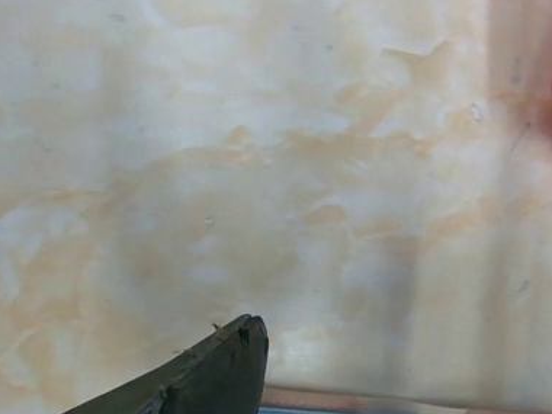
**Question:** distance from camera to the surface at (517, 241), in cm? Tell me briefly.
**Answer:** Seen from the camera, the surface at (517, 241) lies at a depth of 22.5 cm.

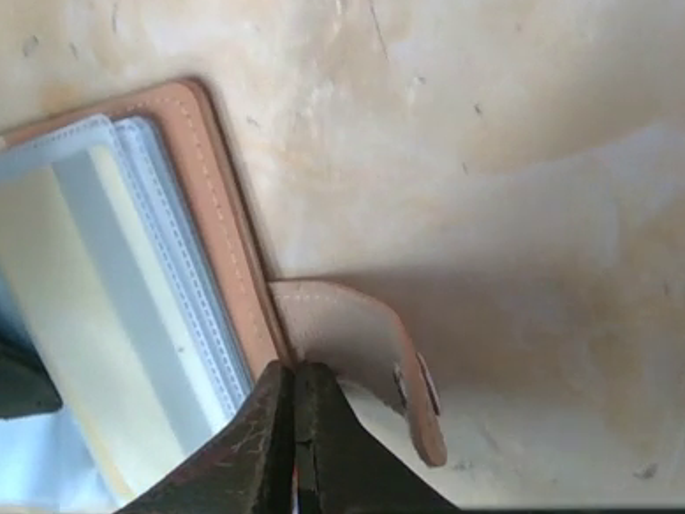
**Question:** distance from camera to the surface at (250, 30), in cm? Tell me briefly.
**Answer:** Seen from the camera, the surface at (250, 30) lies at a depth of 12.8 cm.

